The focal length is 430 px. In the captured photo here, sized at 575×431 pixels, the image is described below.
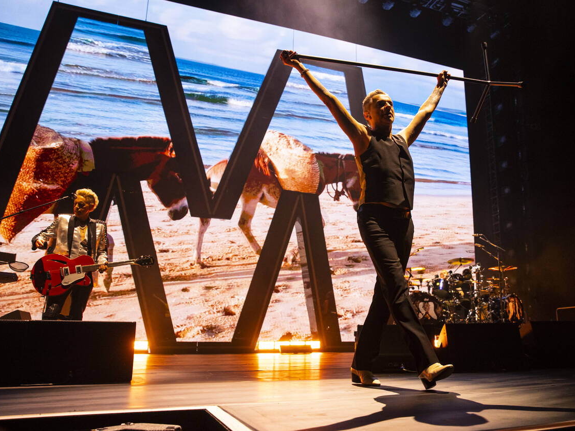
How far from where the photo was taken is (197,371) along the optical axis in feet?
10.0

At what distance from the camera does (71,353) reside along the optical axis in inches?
91.0

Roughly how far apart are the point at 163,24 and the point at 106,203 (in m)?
2.41

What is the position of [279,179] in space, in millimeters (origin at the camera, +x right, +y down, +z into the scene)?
(-107, -510, 5983)

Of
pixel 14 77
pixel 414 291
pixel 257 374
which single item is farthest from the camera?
pixel 414 291

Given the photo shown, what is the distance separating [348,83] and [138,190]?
3.43 metres

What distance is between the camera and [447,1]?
6515 mm

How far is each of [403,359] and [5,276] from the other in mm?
3497

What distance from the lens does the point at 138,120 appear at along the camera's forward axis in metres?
5.28

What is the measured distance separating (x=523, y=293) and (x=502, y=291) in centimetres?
64

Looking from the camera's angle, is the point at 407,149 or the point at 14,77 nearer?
the point at 407,149

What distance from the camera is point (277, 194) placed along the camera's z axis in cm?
592

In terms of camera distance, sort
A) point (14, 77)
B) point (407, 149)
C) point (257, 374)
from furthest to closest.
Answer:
point (14, 77), point (257, 374), point (407, 149)

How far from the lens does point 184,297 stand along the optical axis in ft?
16.7

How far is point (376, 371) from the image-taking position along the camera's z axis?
2.82 m

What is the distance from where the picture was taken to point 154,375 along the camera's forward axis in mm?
2719

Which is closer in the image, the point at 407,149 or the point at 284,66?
the point at 407,149

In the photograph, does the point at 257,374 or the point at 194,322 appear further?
the point at 194,322

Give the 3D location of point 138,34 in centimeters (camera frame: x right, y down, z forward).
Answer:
(-190, -232, 550)

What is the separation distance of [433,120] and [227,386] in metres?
5.99

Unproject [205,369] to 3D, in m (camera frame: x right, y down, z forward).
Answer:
(-0.61, 1.15, 3.20)

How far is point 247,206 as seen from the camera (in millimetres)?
5670

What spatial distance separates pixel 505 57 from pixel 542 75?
717 mm
